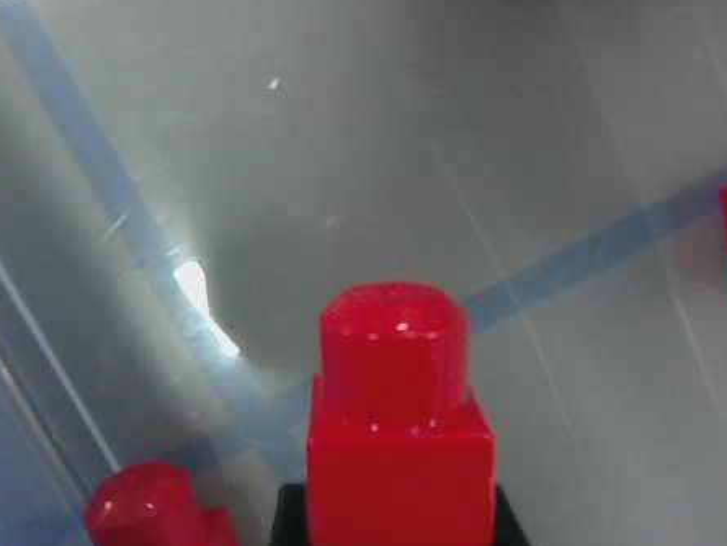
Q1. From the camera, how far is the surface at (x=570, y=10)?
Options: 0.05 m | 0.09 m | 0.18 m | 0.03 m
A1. 0.18 m

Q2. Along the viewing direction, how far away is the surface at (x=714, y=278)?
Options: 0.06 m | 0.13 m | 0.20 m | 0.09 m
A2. 0.20 m

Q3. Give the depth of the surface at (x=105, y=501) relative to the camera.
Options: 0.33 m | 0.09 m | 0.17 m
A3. 0.17 m

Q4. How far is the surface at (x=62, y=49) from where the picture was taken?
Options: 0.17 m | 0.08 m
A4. 0.17 m

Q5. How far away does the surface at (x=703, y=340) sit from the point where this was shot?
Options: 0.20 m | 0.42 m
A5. 0.20 m

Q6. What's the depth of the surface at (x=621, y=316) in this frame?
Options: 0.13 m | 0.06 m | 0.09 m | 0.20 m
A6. 0.20 m

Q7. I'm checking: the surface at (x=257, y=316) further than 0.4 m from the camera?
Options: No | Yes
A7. No

